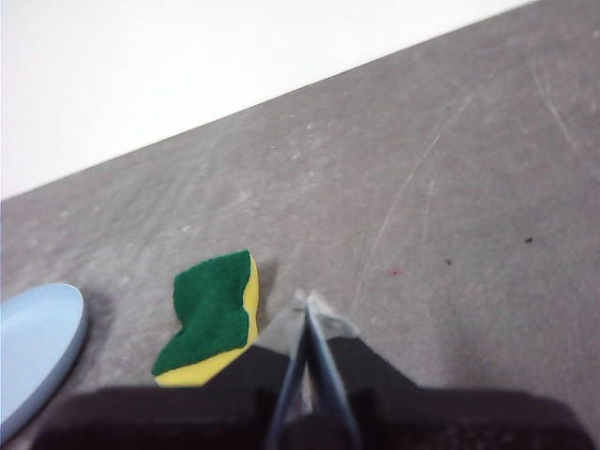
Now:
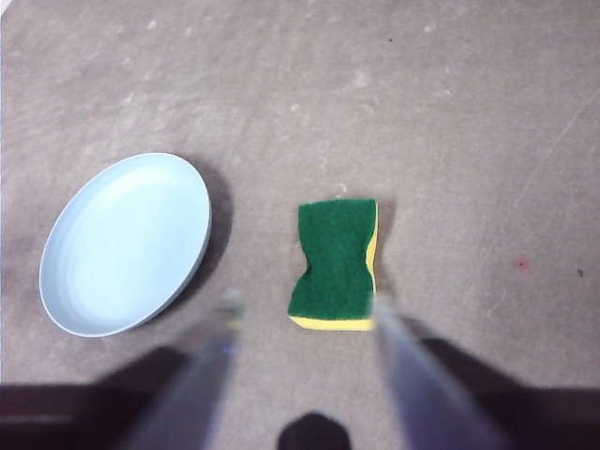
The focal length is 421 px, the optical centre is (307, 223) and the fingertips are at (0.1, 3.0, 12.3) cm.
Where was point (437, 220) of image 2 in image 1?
[314, 265]
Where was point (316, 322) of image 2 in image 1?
[183, 370]
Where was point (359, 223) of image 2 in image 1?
[233, 271]
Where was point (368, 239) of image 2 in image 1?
[244, 283]
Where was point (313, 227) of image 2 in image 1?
[187, 287]
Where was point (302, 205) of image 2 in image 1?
[177, 276]
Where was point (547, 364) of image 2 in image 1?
[440, 344]
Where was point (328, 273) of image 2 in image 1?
[199, 319]
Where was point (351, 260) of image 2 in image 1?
[224, 302]
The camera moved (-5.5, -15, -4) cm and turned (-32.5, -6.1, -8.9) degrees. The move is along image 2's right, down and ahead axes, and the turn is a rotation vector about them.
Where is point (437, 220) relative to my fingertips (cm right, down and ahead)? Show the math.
Match in image 1: (314, 265)
Lens distortion: small
Without the rotation = (314, 265) rotated by (32.5, 6.1, 8.9) degrees = (377, 15)
Disparity in y = 15 - 220 = -205 px
Pixels from centre = 15 - 223 = -208 px
Depth = (focal length · move down - pixels from centre · move ahead) / disparity = (421 · (-15) - (-208) · (-4)) / (-205) = (-6315 - 832) / (-205) = -7147 / (-205) = 34.9 cm
Right of the camera = (x - centre x) · depth / focal length = (437 - 307) · 34.9 / 421 = 10.8 cm
Down from the camera = (y - centre y) · depth / focal length = (220 - 223) · 34.9 / 421 = -0.2 cm
From the fingertips = (right, down, depth) - fingertips = (10.8, -0.2, 34.9) - (0.1, 3.0, 12.3) = (10.7, -3.2, 22.6) cm
Between the fingers? no
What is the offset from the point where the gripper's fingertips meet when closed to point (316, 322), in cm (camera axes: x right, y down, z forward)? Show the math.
Match in image 1: (183, 370)
Lens distortion: small
Without the rotation = (183, 370) rotated by (32.5, 6.1, 8.9) degrees = (232, 107)
Disparity in y = 107 - 322 = -215 px
Pixels from centre = 107 - 223 = -116 px
Depth = (focal length · move down - pixels from centre · move ahead) / disparity = (421 · (-15) - (-116) · (-4)) / (-215) = (-6315 - 464) / (-215) = -6779 / (-215) = 31.5 cm
Right of the camera = (x - centre x) · depth / focal length = (316 - 307) · 31.5 / 421 = 0.7 cm
Down from the camera = (y - centre y) · depth / focal length = (322 - 223) · 31.5 / 421 = 7.4 cm
From the fingertips = (right, down, depth) - fingertips = (0.7, 7.4, 31.5) - (0.1, 3.0, 12.3) = (0.6, 4.4, 19.2) cm
Between the fingers? no
